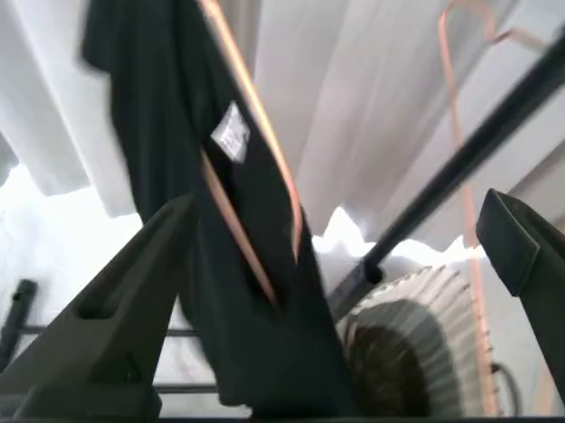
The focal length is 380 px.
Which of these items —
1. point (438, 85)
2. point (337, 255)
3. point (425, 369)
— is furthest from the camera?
point (337, 255)

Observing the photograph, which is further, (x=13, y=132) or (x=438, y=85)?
(x=13, y=132)

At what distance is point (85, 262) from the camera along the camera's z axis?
108.5 centimetres

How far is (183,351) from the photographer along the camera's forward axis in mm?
1029

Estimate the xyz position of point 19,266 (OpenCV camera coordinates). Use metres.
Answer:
(-0.702, 0.147, 1.055)

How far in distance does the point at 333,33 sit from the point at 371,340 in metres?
0.809

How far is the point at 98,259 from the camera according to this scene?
3.593ft

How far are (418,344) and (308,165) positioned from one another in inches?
20.77

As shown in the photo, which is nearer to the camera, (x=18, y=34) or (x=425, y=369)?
(x=18, y=34)

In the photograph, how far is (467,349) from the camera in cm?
73.9

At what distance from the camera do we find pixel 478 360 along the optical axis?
698mm

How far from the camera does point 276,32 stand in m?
0.620

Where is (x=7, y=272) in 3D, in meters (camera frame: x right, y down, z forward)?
(-0.724, 0.160, 1.043)

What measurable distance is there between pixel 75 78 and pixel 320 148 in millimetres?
510

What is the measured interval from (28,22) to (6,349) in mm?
741

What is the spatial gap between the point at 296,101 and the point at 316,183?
0.890 feet

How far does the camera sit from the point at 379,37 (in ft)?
1.980

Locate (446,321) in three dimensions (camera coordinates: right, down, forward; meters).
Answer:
(0.366, 0.245, 0.815)

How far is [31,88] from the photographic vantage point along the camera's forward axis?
0.796 meters

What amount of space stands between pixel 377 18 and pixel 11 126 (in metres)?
0.839

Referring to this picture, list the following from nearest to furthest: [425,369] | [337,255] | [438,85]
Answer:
[438,85] → [425,369] → [337,255]

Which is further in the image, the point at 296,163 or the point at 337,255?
the point at 337,255

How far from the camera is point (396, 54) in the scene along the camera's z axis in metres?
0.627
